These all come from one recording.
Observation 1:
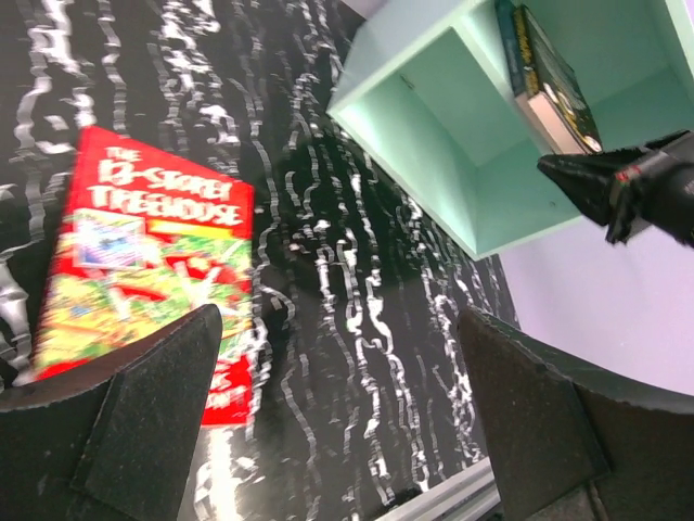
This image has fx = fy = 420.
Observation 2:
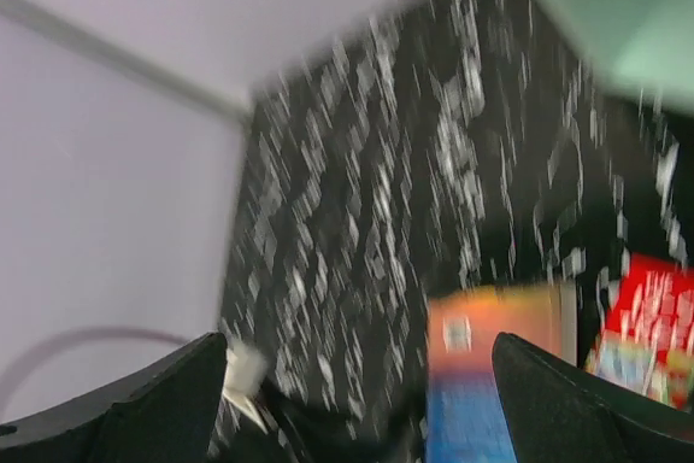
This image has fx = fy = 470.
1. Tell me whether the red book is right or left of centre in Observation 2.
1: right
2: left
1
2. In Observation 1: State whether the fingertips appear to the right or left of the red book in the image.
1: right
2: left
1
